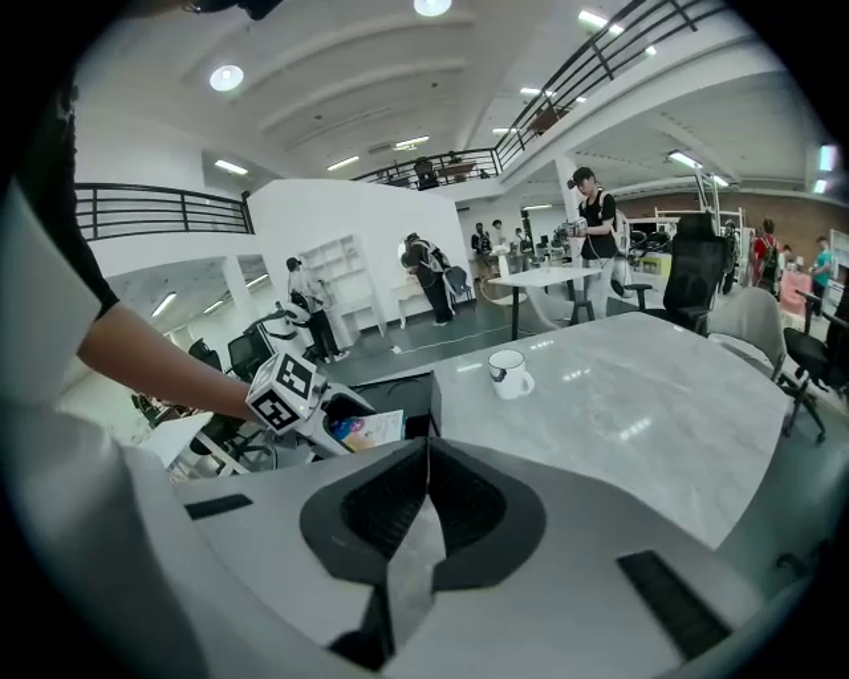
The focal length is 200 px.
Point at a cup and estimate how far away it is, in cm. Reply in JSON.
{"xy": [511, 381], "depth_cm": 39.7}
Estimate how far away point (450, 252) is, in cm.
362.2
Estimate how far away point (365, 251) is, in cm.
342.8
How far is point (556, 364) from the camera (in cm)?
49.4
